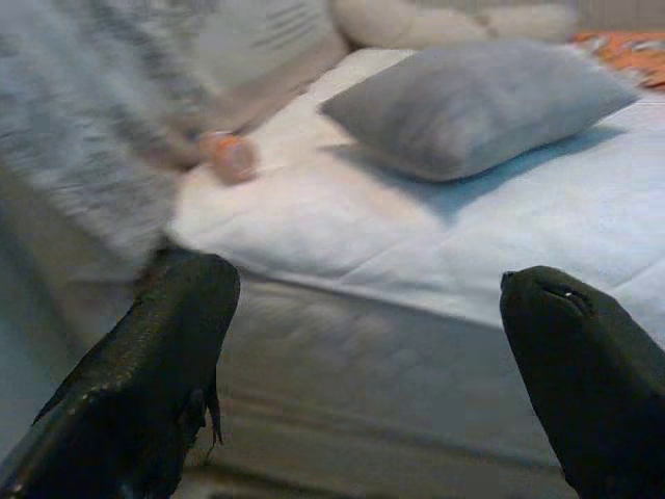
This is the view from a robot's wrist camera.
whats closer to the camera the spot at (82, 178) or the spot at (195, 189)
It's the spot at (82, 178).
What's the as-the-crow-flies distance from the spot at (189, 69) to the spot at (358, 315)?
Just about 45.0 centimetres.
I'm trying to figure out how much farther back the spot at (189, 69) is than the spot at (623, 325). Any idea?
Depth difference is 56.3 centimetres.
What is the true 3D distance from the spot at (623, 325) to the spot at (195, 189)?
I get 54.7 centimetres.
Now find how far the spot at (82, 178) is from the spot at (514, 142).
About 48.7 centimetres, straight-line.
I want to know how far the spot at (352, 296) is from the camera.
Around 47.5 centimetres.
